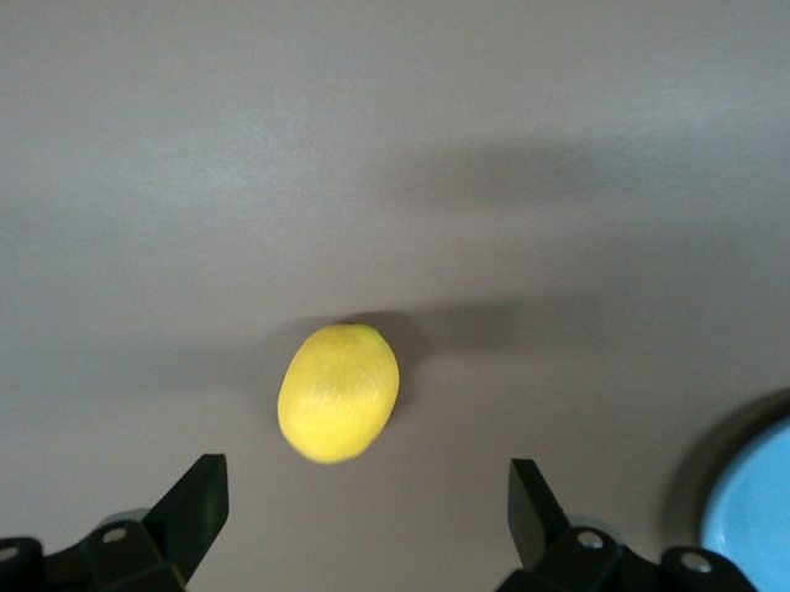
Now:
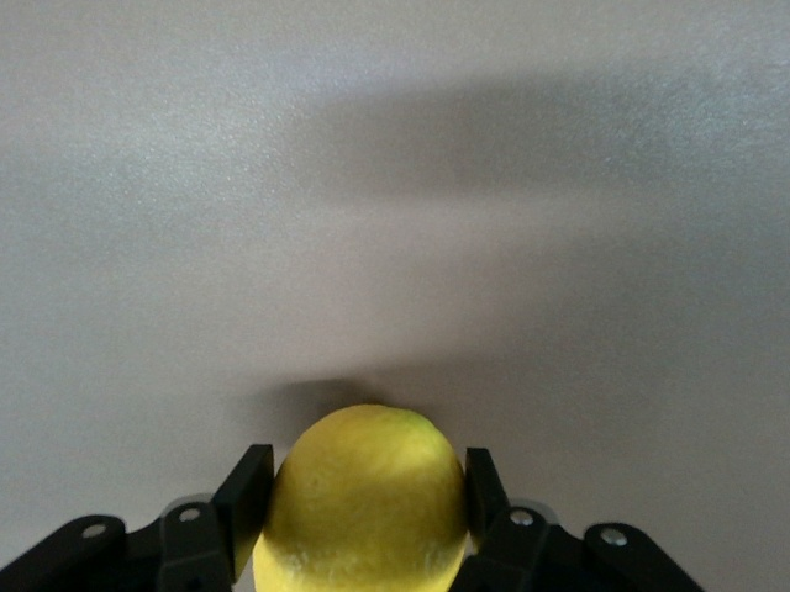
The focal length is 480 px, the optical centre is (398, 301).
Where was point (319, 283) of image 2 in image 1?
[319, 263]
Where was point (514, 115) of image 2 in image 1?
[424, 175]
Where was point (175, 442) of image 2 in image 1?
[232, 358]
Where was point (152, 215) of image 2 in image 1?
[229, 224]
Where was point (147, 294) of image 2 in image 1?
[222, 268]
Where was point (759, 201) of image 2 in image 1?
[557, 223]
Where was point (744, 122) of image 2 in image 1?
[545, 181]
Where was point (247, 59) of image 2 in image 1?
[285, 145]
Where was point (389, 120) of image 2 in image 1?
[358, 177]
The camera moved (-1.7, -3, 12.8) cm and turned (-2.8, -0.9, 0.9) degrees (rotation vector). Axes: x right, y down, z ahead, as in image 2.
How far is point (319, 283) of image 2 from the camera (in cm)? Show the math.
Match in image 1: (319, 263)
Lens distortion: small
With the camera's turn undone = (319, 263) rotated by (2.8, 0.9, -0.9) degrees = (326, 241)
Parallax in y = 241 - 283 = -42 px
Pixels from centre = 241 - 301 = -60 px
Depth = (focal length × move down - pixels from centre × move ahead) / parallax = (480 × (-3) - (-60) × 12.8) / (-42) = (-1440 - (-768)) / (-42) = -672 / (-42) = 16.0 cm
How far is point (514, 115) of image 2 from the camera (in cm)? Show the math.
Match in image 1: (424, 175)
Lens distortion: small
With the camera's turn undone = (424, 175) rotated by (2.8, 0.9, -0.9) degrees = (430, 149)
Parallax in x = 430 - 514 = -84 px
Pixels from centre = 430 - 398 = 32 px
Depth = (focal length × move right - pixels from centre × move ahead) / parallax = (480 × (-1.7) - 32 × 12.8) / (-84) = (-816 - 409.6) / (-84) = -1225.6 / (-84) = 14.6 cm
